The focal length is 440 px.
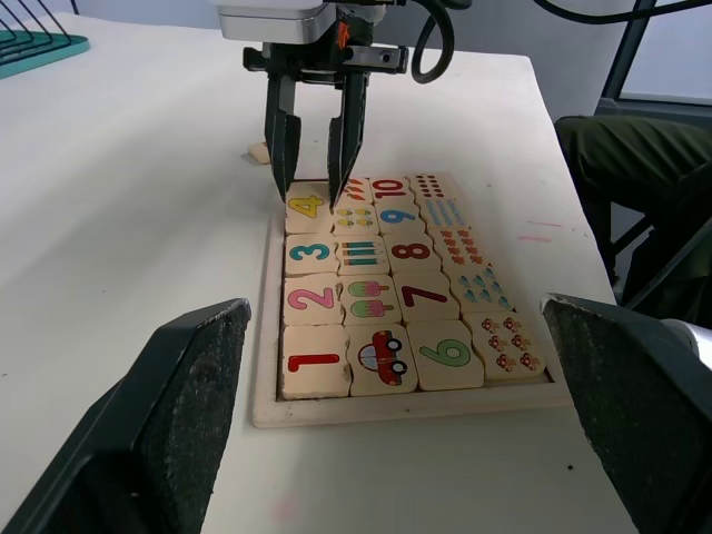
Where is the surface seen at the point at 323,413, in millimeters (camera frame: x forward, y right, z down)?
(166, -13, 56)

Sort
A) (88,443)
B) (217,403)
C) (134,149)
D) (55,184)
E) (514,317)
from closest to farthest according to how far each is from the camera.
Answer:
(88,443), (217,403), (514,317), (55,184), (134,149)

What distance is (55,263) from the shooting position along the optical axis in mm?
229

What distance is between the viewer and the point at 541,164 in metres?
0.35

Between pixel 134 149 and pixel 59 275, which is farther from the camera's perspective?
pixel 134 149

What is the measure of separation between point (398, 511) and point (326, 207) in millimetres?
184

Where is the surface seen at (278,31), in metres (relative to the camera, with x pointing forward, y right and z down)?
(0.178, -0.032, -0.096)

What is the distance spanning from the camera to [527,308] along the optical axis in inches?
8.55

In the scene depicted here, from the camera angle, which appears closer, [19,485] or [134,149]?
[19,485]

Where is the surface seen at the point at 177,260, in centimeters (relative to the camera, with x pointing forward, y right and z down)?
(23.4, -9.7, -0.3)

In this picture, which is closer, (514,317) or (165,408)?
(165,408)

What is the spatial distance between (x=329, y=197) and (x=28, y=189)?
0.20m

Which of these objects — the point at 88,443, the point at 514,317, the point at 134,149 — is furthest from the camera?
the point at 134,149

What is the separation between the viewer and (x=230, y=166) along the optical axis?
32.4 centimetres

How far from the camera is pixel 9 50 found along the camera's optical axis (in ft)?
1.69

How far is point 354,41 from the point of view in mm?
242

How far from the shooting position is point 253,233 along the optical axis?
0.26 m

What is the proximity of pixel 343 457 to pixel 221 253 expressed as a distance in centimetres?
13.5

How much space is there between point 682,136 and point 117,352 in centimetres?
102.7

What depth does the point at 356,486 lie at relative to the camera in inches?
5.74

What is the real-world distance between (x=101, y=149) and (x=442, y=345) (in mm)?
307

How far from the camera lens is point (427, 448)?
157 millimetres

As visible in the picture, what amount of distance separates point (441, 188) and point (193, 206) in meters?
0.17
